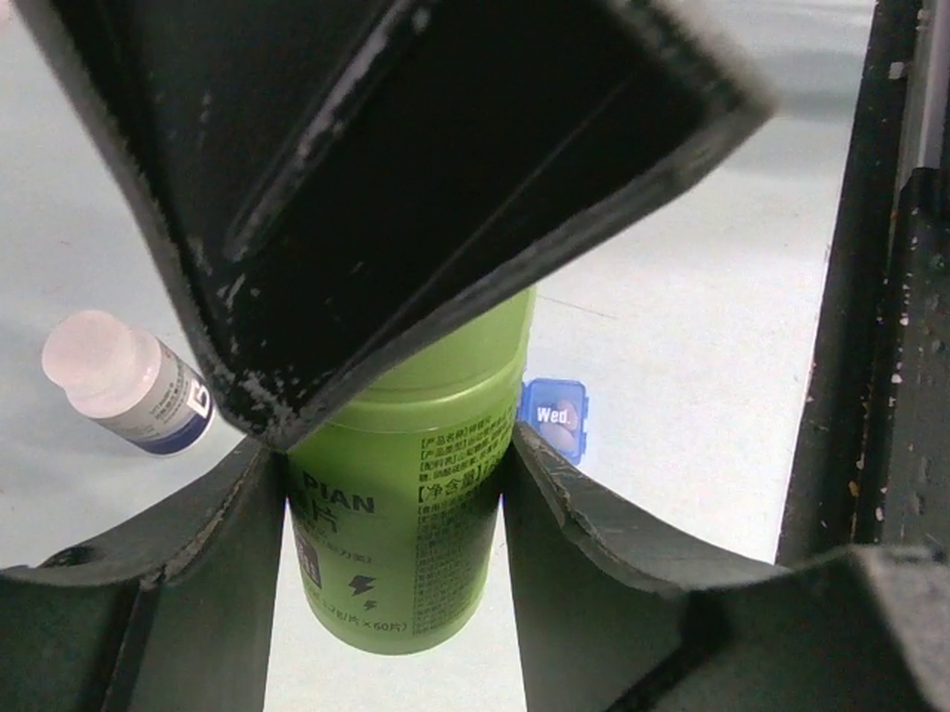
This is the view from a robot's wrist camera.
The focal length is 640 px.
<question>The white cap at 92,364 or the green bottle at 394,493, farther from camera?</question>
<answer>the white cap</answer>
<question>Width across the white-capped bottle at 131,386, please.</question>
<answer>approximately 4.8 centimetres</answer>
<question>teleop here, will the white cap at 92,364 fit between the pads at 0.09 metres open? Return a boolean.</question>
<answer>true</answer>
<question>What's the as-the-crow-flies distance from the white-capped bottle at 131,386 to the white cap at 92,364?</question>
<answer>approximately 2.0 centimetres</answer>
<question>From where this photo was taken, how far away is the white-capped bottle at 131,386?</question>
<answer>approximately 29.7 centimetres</answer>
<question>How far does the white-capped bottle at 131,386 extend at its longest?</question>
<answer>approximately 9.2 centimetres</answer>
